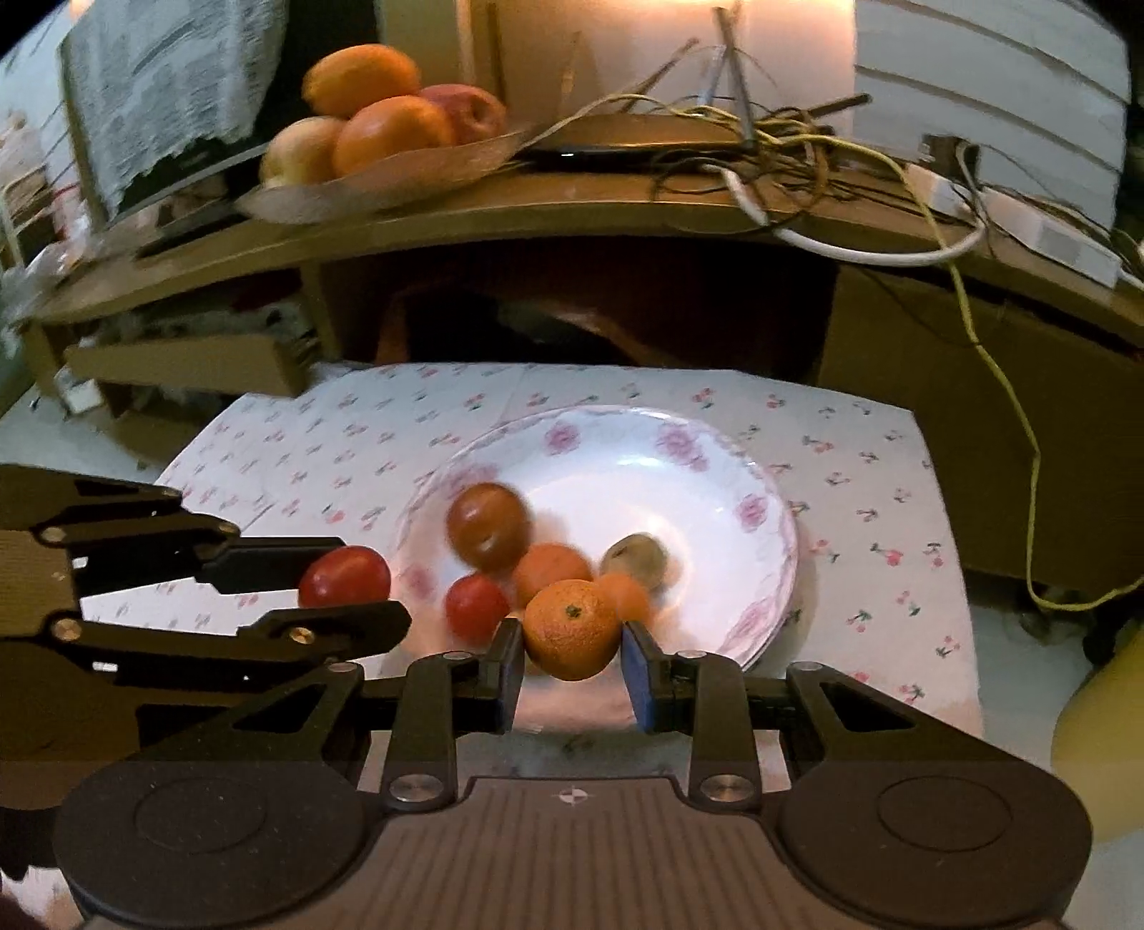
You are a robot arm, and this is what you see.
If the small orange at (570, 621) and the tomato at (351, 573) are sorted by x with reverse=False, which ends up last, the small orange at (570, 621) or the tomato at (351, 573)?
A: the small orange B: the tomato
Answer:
A
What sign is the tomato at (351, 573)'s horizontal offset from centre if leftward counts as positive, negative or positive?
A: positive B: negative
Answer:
A
